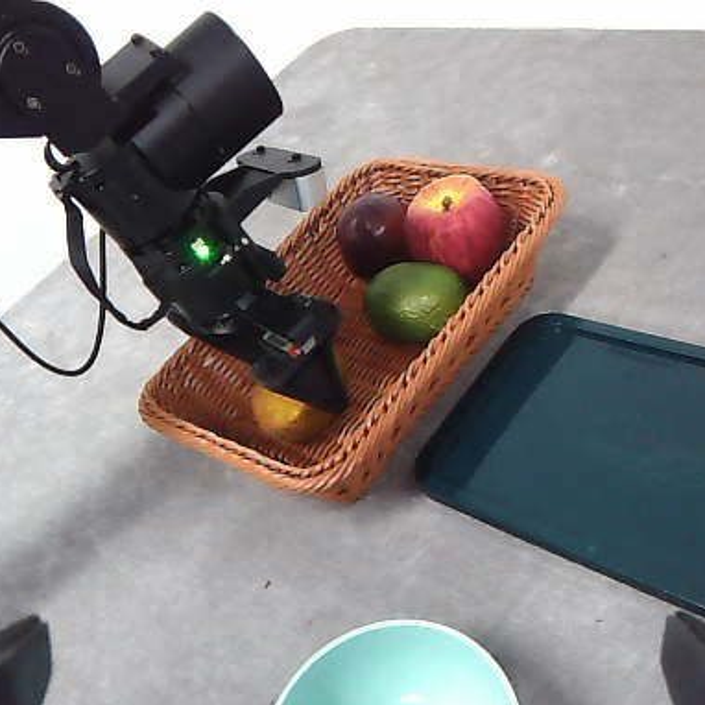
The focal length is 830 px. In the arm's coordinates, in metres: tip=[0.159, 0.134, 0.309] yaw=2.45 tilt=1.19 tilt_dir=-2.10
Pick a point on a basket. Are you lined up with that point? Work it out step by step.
Basket: pixel (362, 462)
Spot straight below the gripper: below the image
Gap right in the image ≈ -0.087 m
Gap up in the image ≈ 0.272 m
Image right, in the arm's axes = (cos(yaw), sin(yaw)) = (cos(2.45), sin(2.45)) = (-0.770, 0.638)
Image up, in the arm's axes = (-sin(yaw), cos(yaw)) = (-0.638, -0.770)
Move = gap right × image right + gap up × image up = -0.087 × (-0.770, 0.638) + 0.272 × (-0.638, -0.770) = (-0.107, -0.265) m
New position = tip + move = (0.159, 0.134) + (-0.107, -0.265) = (0.052, -0.131) m
Distance to move = √((-0.107)² + (-0.265)²) = 0.286 m
Lined up (within 0.02 m)? 0.286 ≥ 0.02, so no
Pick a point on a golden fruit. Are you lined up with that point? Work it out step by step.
Golden fruit: pixel (286, 416)
Spot straight below the gripper: below the image
Gap right in the image ≈ -0.135 m
Gap up in the image ≈ 0.322 m
Image right, in the arm's axes = (cos(yaw), sin(yaw)) = (cos(2.45), sin(2.45)) = (-0.770, 0.638)
Image up, in the arm's axes = (-sin(yaw), cos(yaw)) = (-0.638, -0.770)
Move = gap right × image right + gap up × image up = -0.135 × (-0.770, 0.638) + 0.322 × (-0.638, -0.770) = (-0.101, -0.334) m
New position = tip + move = (0.159, 0.134) + (-0.101, -0.334) = (0.058, -0.200) m
Distance to move = √((-0.101)² + (-0.334)²) = 0.349 m
Lined up (within 0.02 m)? 0.349 ≥ 0.02, so no
